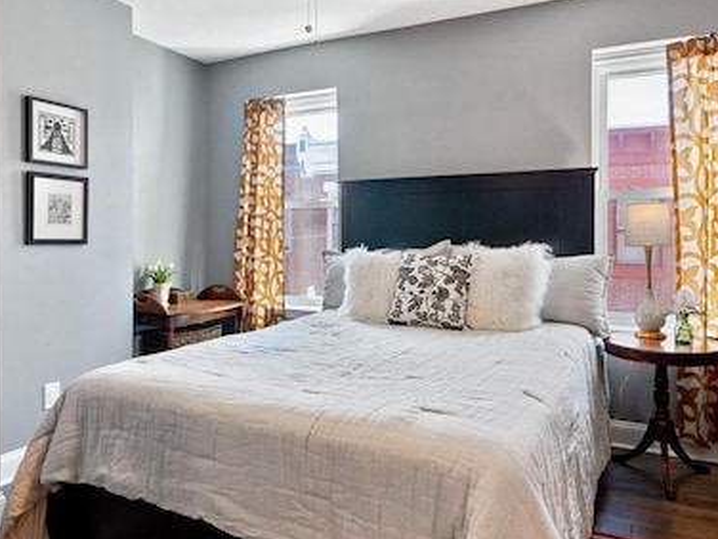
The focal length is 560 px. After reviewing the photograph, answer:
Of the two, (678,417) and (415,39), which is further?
(415,39)

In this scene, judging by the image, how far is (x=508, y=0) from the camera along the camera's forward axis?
3245 millimetres

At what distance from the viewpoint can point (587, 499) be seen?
206cm

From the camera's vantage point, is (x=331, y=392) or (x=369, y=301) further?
(x=369, y=301)

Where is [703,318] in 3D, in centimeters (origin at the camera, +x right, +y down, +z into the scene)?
(179, 25, 292)

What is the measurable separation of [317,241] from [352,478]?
10.1 ft

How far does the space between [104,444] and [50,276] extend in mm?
1551

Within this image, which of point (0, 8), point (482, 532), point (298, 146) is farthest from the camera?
point (298, 146)

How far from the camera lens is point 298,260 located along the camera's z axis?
4.47 meters

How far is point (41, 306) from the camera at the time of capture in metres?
3.03

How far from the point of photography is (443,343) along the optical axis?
245 centimetres

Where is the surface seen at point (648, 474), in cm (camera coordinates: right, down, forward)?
(144, 101, 287)

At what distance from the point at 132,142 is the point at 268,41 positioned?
1239 millimetres

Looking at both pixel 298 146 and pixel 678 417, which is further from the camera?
pixel 298 146

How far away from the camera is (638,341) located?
2.84 meters

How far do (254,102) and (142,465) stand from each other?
122 inches

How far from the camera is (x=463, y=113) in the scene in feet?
11.7

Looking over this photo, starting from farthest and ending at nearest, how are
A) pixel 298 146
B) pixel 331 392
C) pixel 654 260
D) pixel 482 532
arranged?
pixel 298 146 > pixel 654 260 > pixel 331 392 > pixel 482 532

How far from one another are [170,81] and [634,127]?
10.8ft

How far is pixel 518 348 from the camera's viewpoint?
7.55 ft

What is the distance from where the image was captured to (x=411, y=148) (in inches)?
148

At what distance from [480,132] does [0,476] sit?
3195 mm

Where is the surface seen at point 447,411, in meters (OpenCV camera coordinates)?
(0.24, 0.37, 1.53)
